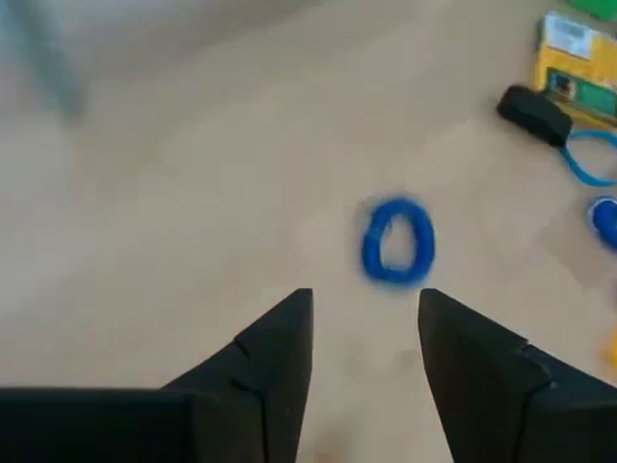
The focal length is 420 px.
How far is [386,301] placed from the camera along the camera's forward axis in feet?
0.771

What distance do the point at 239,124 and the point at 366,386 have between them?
175mm

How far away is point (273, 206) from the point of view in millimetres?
248

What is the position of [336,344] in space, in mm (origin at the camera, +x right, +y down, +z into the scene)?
(15, 60, 221)

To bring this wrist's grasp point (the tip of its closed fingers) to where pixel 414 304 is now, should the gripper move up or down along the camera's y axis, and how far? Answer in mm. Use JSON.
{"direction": "down", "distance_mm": 22}

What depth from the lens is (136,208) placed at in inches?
9.22

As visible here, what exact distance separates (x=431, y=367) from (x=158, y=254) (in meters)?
0.172

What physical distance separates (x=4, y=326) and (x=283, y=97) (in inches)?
7.96

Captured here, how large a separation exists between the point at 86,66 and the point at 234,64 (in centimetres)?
9.2

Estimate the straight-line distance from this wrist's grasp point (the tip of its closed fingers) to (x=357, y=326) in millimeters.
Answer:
123

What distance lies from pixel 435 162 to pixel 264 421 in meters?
0.251

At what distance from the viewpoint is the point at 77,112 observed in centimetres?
25.2

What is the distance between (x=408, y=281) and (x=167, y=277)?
0.435 ft

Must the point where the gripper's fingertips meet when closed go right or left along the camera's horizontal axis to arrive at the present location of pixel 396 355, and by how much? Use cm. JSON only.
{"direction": "right", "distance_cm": 3.3}

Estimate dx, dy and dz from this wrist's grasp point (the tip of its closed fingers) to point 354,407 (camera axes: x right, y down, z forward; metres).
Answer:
(0.009, 0.069, 0.101)

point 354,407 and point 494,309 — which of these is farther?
point 494,309

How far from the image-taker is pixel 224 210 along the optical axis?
24.2 cm

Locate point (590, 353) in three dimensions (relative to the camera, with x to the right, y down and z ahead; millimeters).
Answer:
(171, 74, 242)

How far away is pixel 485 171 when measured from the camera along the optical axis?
0.283m

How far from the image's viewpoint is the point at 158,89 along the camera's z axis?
0.268 meters

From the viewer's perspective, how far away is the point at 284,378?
0.228ft

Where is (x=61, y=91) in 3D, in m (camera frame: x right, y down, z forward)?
(-0.136, -0.077, 0.233)

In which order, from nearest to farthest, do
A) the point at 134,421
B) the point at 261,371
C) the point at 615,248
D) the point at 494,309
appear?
1. the point at 134,421
2. the point at 261,371
3. the point at 494,309
4. the point at 615,248

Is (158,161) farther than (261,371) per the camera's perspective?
Yes

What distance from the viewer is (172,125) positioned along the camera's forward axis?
25.9 cm

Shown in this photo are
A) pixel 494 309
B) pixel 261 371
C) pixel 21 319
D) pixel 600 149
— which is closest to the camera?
pixel 261 371

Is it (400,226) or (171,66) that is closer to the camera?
(400,226)
